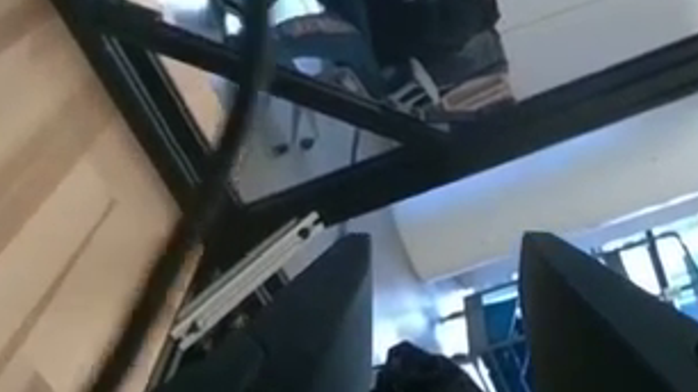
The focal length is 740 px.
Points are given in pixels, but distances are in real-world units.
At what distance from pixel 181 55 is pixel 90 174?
4.42 inches

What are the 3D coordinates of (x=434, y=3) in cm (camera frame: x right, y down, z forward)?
(23.4, -52.6, 196.7)

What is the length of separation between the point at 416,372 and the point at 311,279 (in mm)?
686

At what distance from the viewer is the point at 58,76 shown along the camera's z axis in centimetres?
54.4

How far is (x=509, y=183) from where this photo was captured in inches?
180.48

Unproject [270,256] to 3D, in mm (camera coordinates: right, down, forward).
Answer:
(-64, 49, 624)

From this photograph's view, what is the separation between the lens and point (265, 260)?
0.623 metres

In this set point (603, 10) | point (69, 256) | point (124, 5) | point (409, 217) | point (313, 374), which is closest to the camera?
point (313, 374)

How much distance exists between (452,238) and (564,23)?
1.507 m

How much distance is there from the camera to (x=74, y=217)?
20.14 inches

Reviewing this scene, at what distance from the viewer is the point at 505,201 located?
461.5 cm

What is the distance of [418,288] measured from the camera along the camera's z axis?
4.752m

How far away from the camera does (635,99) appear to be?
0.566 meters

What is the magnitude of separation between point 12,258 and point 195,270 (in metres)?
0.208

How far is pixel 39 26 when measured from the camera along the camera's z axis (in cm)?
54.1

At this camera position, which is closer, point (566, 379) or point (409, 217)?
point (566, 379)

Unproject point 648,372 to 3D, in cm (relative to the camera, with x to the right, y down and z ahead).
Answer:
(2.7, 1.6, 6.6)

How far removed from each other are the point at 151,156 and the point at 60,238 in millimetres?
151

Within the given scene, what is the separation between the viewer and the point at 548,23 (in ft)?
14.233

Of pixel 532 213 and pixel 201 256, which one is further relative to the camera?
pixel 532 213

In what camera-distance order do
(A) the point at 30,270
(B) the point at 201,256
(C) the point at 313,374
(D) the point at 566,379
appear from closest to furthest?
(C) the point at 313,374 < (D) the point at 566,379 < (A) the point at 30,270 < (B) the point at 201,256

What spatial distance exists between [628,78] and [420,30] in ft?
4.823

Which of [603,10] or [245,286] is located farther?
[603,10]
